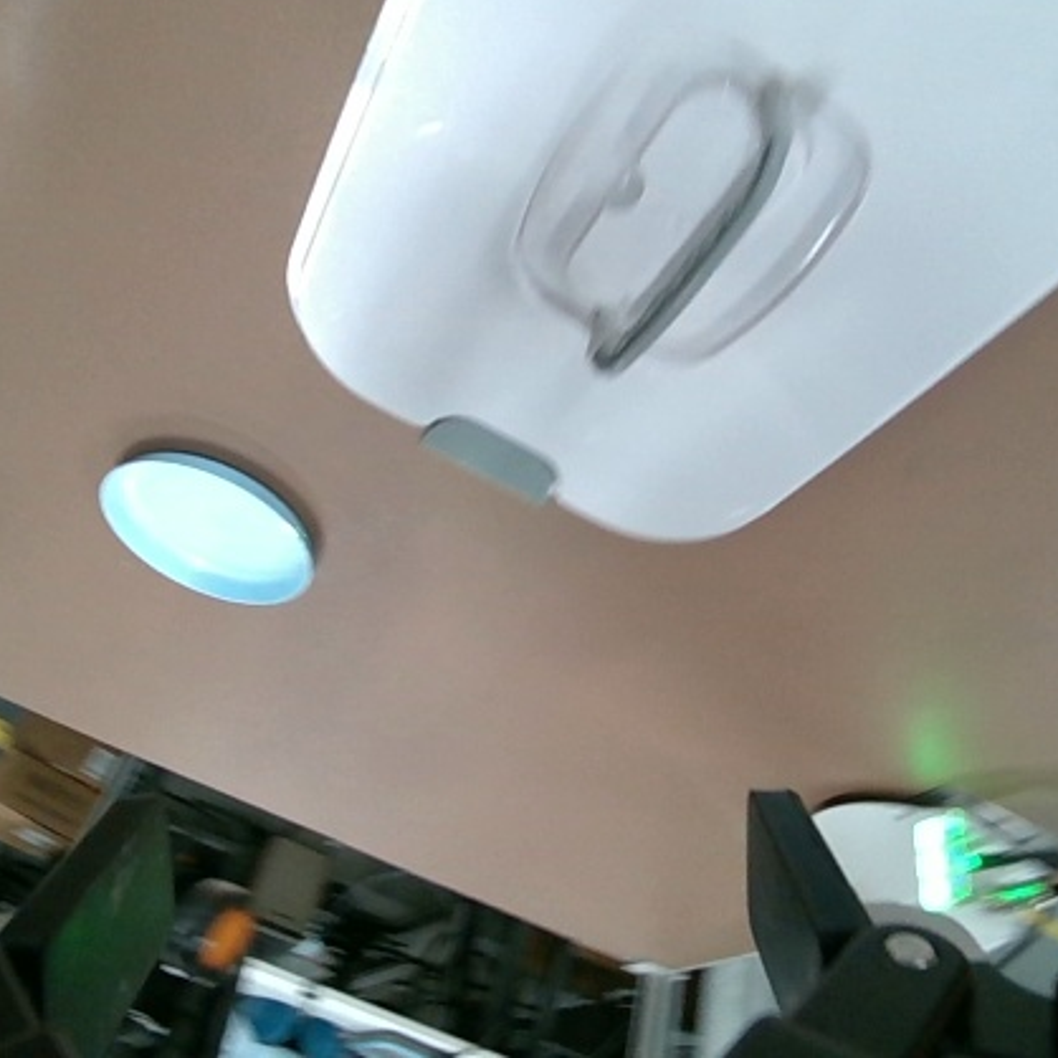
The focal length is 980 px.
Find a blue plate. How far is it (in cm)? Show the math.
Location: (211, 525)
Edges: (106, 474), (312, 577)
Size in the image = √((312 - 106)² + (577 - 474)²) = 230 px
Actual size ≈ 19.0 cm
Depth = focal length · actual size / size in the image = 980 · 19.0 / 230 = 81.0 cm
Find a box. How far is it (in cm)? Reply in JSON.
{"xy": [899, 175], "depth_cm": 31.2}
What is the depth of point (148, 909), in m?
0.14
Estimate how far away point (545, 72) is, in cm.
31.5
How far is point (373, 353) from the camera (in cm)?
42.5
